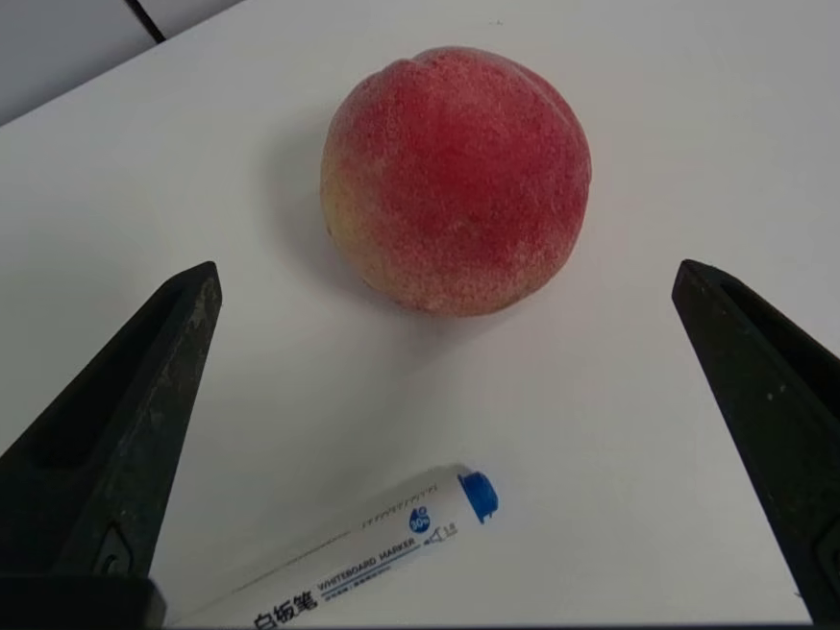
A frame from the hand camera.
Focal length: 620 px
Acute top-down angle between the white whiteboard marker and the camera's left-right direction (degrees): 31
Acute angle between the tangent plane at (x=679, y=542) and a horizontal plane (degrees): 0
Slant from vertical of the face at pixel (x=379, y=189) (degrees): 49
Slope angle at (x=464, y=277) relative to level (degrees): 58
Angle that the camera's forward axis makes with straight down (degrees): 9
